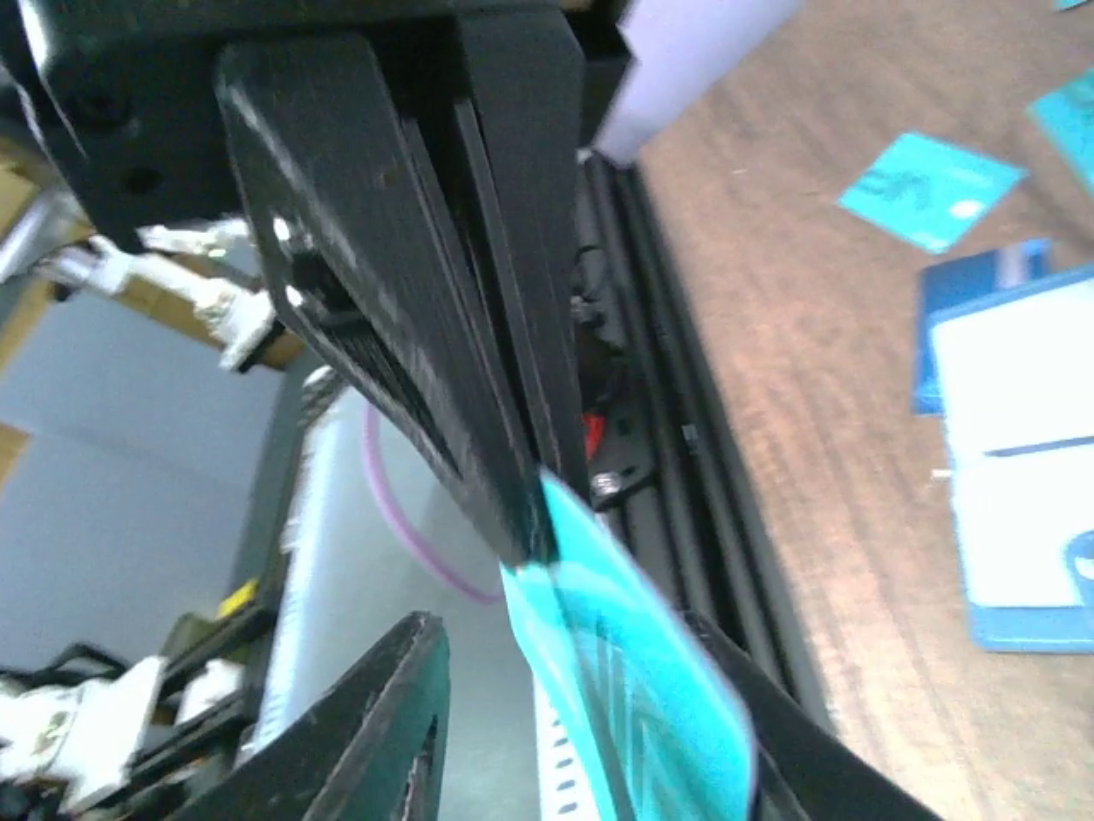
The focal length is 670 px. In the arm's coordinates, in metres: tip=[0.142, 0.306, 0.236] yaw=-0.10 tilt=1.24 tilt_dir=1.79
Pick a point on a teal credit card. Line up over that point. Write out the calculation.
Teal credit card: pixel (658, 727)
Where the gripper would land: (554, 651)
Offset right in the picture ≈ 0.017 m
Offset up in the picture ≈ -0.013 m
Picture right, in the arm's axes = (cos(yaw), sin(yaw)) = (cos(-0.10), sin(-0.10)) = (0.995, -0.100)
Picture up, in the arm's axes = (-sin(yaw), cos(yaw)) = (0.100, 0.995)
Move = offset right * picture right + offset up * picture up = 0.017 * (0.995, -0.100) + (-0.013) * (0.100, 0.995) = (0.016, -0.015) m
Goal = tip + move = (0.142, 0.306) + (0.016, -0.015) = (0.158, 0.291) m
Distance to move = sqrt(0.016^2 + (-0.015)^2) = 0.022 m
Lined up before moving (within 0.02 m)? 0.022 >= 0.02, so no
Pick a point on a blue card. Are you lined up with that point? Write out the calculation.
Blue card: pixel (929, 189)
Where the gripper would land: (554, 651)
Offset right in the picture ≈ 0.073 m
Offset up in the picture ≈ 0.289 m
Picture right, in the arm's axes = (cos(yaw), sin(yaw)) = (cos(-0.10), sin(-0.10)) = (0.995, -0.100)
Picture up, in the arm's axes = (-sin(yaw), cos(yaw)) = (0.100, 0.995)
Move = offset right * picture right + offset up * picture up = 0.073 * (0.995, -0.100) + 0.289 * (0.100, 0.995) = (0.102, 0.280) m
Goal = tip + move = (0.142, 0.306) + (0.102, 0.280) = (0.244, 0.586) m
Distance to move = sqrt(0.102^2 + 0.280^2) = 0.298 m
Lined up (within 0.02 m)? 0.298 >= 0.02, so no
